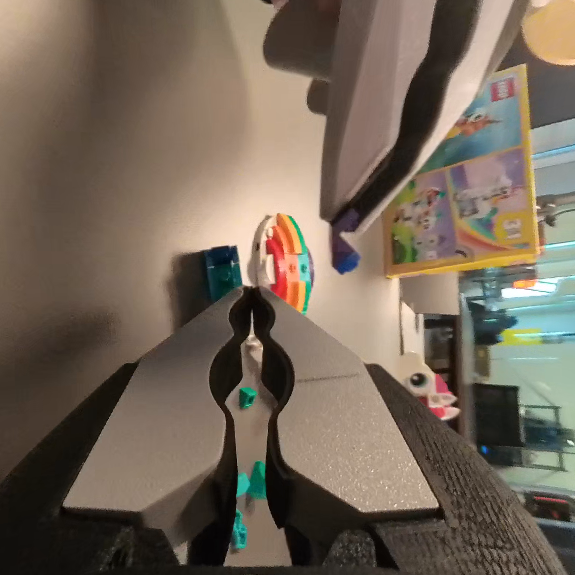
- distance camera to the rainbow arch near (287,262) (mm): 226
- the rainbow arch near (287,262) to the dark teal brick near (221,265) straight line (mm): 65
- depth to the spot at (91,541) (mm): 54
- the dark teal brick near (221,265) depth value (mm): 167
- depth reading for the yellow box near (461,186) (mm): 442
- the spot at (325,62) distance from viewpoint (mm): 129
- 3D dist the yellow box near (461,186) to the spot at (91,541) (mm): 460
